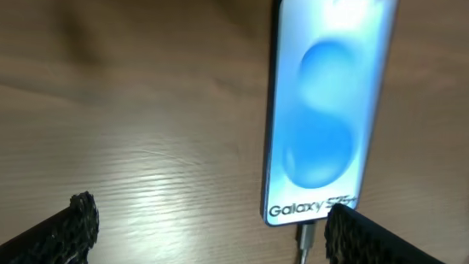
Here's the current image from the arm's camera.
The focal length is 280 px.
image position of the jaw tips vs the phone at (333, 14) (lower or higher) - lower
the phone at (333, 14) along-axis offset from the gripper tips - 91 mm
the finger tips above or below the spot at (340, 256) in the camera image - above
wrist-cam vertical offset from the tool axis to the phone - up: 59 mm
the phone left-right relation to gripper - right
